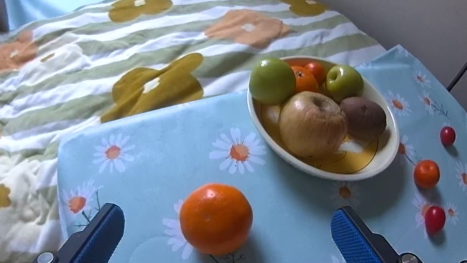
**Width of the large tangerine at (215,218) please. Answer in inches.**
2.3 inches

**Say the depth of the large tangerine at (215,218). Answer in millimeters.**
179 millimeters

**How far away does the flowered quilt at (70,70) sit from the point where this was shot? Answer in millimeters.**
638 millimeters

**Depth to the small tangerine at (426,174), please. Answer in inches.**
9.2 inches

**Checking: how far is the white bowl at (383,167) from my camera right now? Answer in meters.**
0.225 meters

